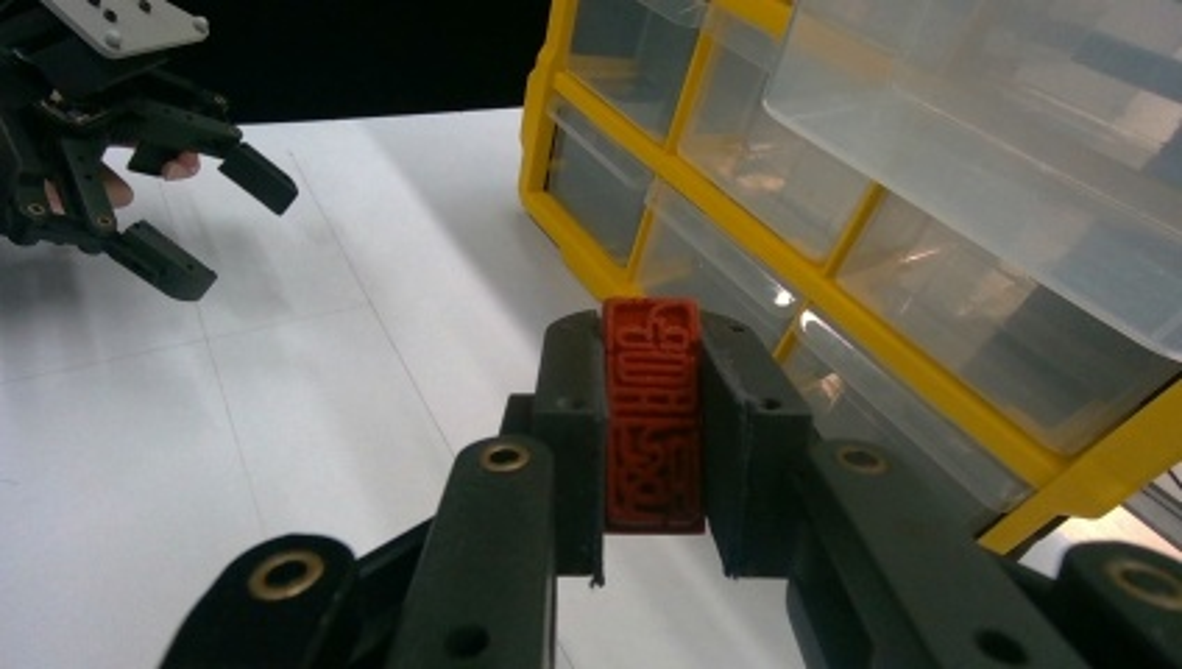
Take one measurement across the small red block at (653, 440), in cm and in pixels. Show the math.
Physical size ~ 4.1 cm
Edge pixels: (651, 299), (655, 530)
Size in pixels = sqrt((655 - 651)**2 + (530 - 299)**2) = 231 px
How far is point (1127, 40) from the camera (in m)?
0.178
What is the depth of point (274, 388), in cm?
32.2
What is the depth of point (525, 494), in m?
0.065
